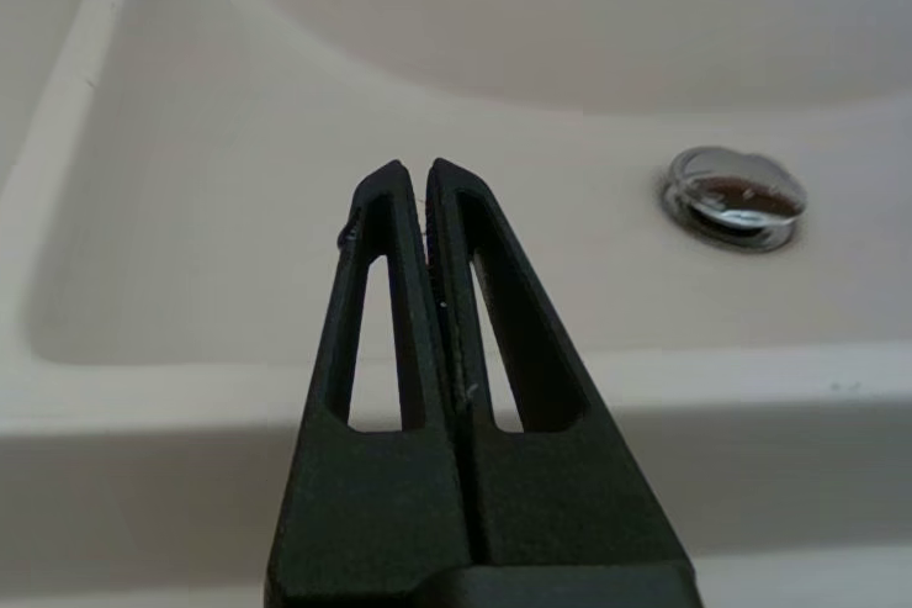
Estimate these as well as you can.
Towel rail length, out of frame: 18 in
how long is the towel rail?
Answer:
18 in
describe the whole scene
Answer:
The camera looks past a dark gripper into a pale, smooth basin. A shiny metal drain plug sits on the right, slightly raised from its hole. Nothing else is lying in the basin.
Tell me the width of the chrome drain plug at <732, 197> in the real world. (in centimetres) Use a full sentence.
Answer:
The span of the chrome drain plug at <732, 197> from edge to edge is 6.6 centimetres.
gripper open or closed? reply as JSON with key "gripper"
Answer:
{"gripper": "closed"}
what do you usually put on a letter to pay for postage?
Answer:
a stamp
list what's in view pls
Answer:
A pale sink basin, a shiny metal drain plug and a black two-fingered gripper.
